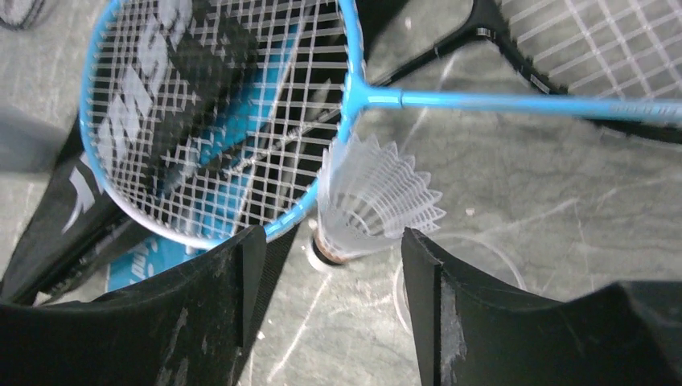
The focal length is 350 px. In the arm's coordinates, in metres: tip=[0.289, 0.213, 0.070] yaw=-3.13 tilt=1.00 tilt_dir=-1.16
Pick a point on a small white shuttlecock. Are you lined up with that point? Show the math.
Small white shuttlecock: pixel (377, 200)
Where the gripper would land, going straight down: (386, 226)
Offset right in the picture ≈ -0.004 m
Offset up in the picture ≈ 0.014 m
Picture right, in the arm's axes = (cos(yaw), sin(yaw)) = (cos(-3.13), sin(-3.13)) = (-1.000, -0.012)
Picture up, in the arm's axes = (-sin(yaw), cos(yaw)) = (0.012, -1.000)
Move = offset right × picture right + offset up × picture up = -0.004 × (-1.000, -0.012) + 0.014 × (0.012, -1.000) = (0.004, -0.014) m
Target = tip + move = (0.289, 0.213) + (0.004, -0.014) = (0.293, 0.199) m
Length of the move = √(0.004² + (-0.014)²) = 0.015 m
Lined up (within 0.02 m)? 0.015 < 0.02, so yes
